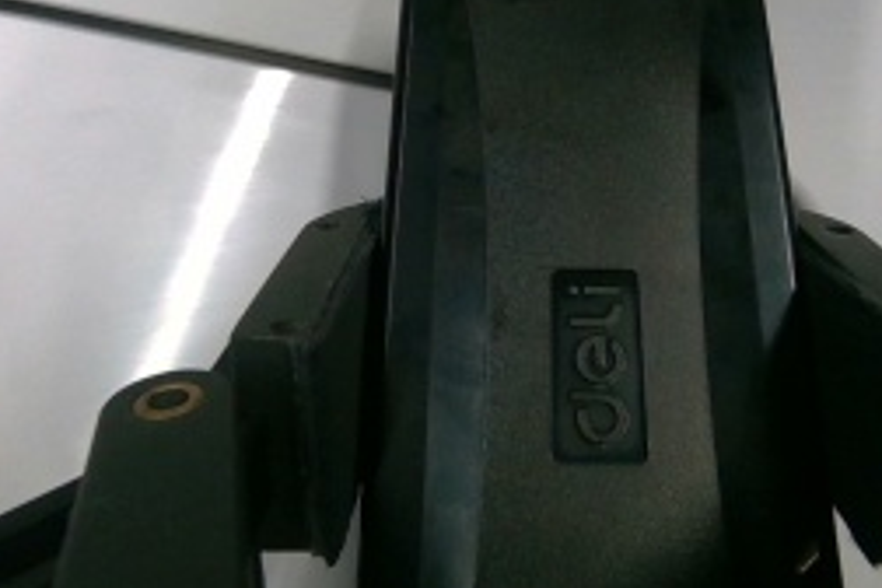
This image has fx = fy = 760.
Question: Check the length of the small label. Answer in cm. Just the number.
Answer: 1.9

